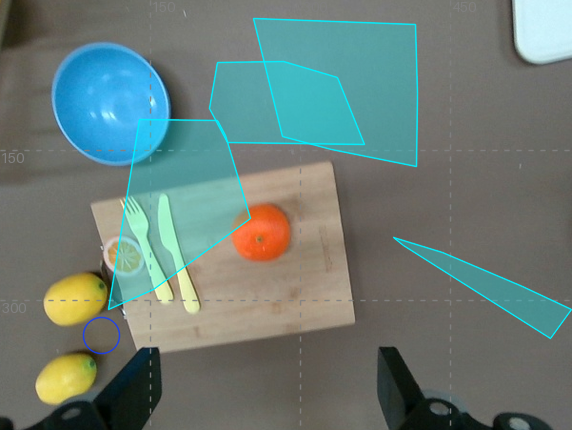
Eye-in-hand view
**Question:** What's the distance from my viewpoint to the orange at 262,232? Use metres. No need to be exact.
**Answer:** 0.46 meters

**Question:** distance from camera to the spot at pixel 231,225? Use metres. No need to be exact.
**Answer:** 0.51 meters

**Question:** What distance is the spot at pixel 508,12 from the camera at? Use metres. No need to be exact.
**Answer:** 0.45 meters

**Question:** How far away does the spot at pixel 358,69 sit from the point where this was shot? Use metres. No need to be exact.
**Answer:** 0.47 meters

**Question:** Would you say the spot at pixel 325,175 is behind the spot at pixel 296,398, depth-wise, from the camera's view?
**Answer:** No

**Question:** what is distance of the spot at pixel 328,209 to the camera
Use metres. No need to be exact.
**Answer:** 0.50 meters

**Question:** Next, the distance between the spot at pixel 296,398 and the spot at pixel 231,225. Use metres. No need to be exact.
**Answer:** 0.31 meters

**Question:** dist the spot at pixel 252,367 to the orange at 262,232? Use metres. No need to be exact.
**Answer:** 0.25 meters

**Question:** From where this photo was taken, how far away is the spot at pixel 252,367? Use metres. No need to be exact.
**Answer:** 0.58 meters

